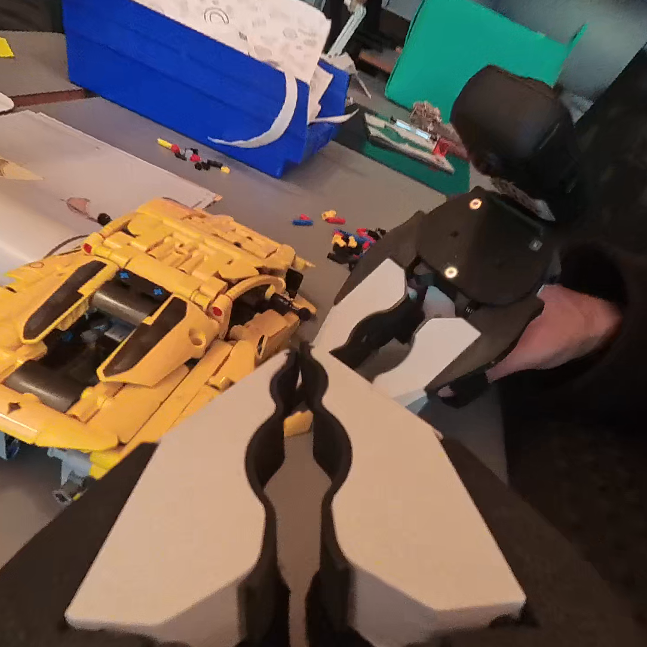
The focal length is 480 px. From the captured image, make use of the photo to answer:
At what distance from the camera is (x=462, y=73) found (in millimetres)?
1366

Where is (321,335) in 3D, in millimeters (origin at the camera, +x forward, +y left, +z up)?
(272, 2, -9)

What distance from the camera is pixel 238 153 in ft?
1.90

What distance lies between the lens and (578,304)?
323 millimetres

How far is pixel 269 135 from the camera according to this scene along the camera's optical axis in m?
0.52

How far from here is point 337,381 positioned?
11.4 cm

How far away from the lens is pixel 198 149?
56.9cm

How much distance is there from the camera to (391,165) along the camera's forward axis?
33.14 inches

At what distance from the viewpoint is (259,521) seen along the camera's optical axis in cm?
7.4

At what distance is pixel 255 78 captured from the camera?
0.53m

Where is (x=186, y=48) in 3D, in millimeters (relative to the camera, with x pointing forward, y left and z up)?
(534, 141, 273)

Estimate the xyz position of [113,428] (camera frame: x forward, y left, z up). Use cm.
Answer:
(16.0, 7.3, -3.7)
